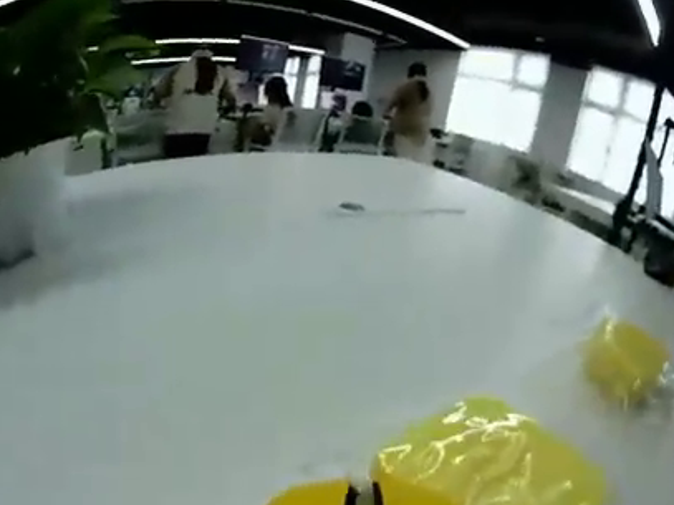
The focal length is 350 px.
What depth does the camera see the point at (534, 58) at in feet? Round it. Format: JSON
Answer: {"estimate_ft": 13}
Which is at a greater distance from the camera, the point at (149, 424) or the point at (378, 47)? Format: JSON
Answer: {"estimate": "point at (378, 47)"}
What's the distance to the point at (563, 174) from the camera position in feet? Round it. Format: JSON
Answer: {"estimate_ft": 12}
Is it the point at (623, 262) or the point at (300, 43) that's closer to the camera? Format: JSON
Answer: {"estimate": "point at (623, 262)"}
